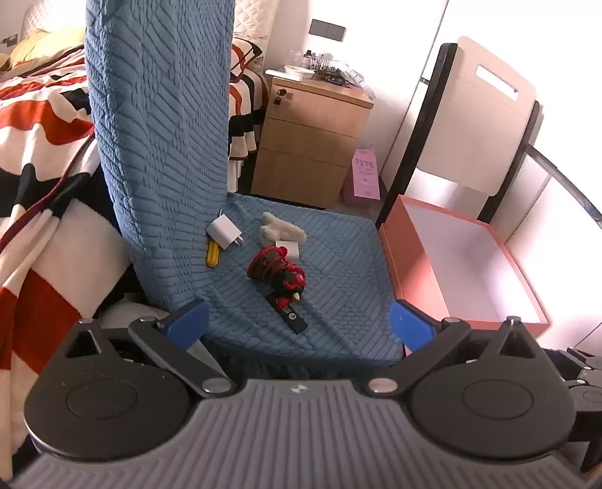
point [162, 205] distance from lens (centimetres) = 30
depth of point [266, 19] (centimetres) = 101
line length point [202, 238] to point [430, 177] (centimetres) = 98
